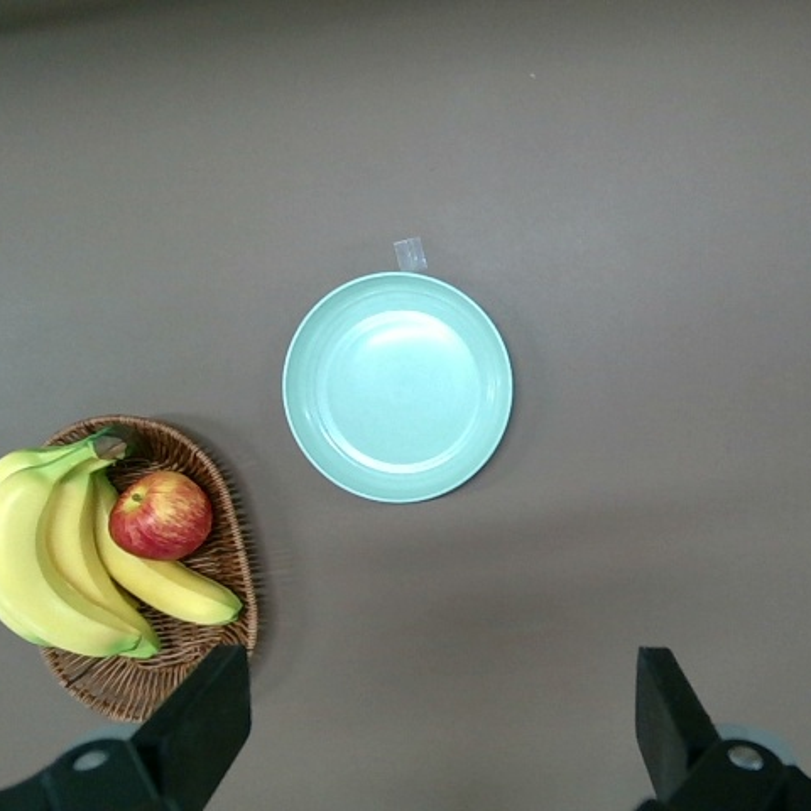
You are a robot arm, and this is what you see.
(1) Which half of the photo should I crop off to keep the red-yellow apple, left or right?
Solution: Right.
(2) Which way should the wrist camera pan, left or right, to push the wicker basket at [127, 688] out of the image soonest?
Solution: Right.
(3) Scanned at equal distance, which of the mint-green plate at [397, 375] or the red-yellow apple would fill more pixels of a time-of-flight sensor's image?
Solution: The mint-green plate.
